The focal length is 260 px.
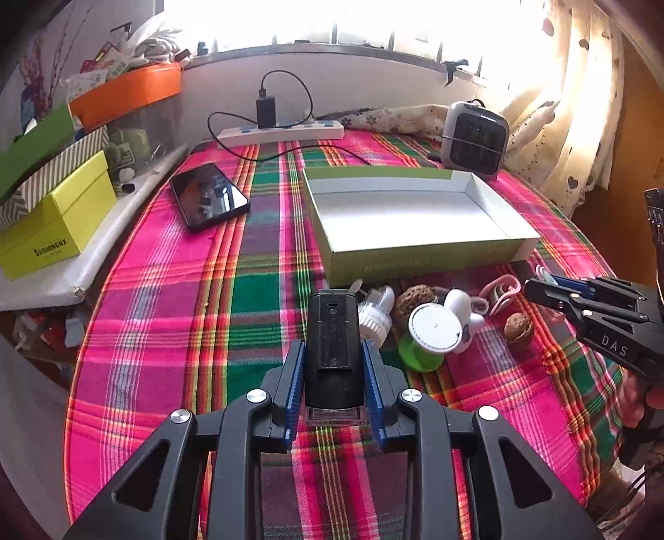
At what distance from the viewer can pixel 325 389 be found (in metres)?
0.102

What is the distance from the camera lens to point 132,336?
0.154 metres

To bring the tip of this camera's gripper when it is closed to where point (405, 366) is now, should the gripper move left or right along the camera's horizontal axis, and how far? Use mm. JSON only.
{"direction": "right", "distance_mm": 48}

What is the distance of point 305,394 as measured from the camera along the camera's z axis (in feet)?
0.339

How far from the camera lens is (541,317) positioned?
18.3 centimetres

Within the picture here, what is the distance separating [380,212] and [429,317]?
16.0 centimetres

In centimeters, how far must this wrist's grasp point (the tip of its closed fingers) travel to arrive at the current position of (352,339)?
2.0

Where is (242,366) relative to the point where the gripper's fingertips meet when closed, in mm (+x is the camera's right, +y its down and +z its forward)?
(-56, 19, 20)

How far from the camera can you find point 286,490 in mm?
101

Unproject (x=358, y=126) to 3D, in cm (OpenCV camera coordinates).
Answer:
(6.4, -36.6, 52.1)

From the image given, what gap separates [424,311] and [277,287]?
0.111m

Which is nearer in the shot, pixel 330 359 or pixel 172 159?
pixel 330 359

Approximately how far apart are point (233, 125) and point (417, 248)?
563 millimetres

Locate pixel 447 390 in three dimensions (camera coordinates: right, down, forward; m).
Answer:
(0.075, 0.070, 0.143)

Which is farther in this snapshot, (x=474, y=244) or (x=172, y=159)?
(x=172, y=159)

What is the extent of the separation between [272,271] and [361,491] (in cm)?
17.3

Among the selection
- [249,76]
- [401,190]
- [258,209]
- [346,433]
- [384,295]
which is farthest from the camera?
[249,76]

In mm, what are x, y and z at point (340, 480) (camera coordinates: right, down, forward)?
(4, 106, 107)

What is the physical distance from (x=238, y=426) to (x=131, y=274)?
0.725ft

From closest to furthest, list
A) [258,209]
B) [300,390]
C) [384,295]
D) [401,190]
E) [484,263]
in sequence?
[300,390]
[384,295]
[484,263]
[258,209]
[401,190]

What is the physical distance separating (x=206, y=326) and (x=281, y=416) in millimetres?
122

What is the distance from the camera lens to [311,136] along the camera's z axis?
44.8cm

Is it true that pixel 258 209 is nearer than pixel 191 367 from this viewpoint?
No

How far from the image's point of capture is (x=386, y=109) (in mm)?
493

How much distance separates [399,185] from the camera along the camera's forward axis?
0.990ft

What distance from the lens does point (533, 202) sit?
0.365 m

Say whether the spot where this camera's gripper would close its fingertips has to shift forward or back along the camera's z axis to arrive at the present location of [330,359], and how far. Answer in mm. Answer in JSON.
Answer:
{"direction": "back", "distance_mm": 22}
